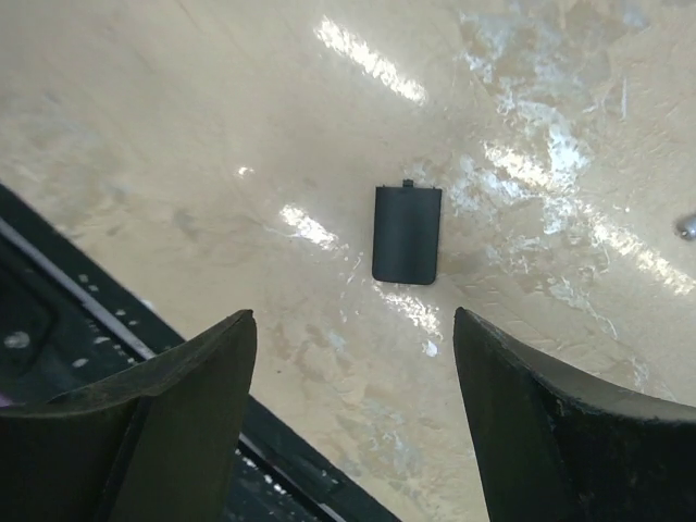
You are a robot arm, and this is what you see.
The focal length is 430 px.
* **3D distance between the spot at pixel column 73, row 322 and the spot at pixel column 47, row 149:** 129 millimeters
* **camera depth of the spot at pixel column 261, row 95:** 264 millimeters
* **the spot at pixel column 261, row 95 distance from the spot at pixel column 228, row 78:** 25 millimeters
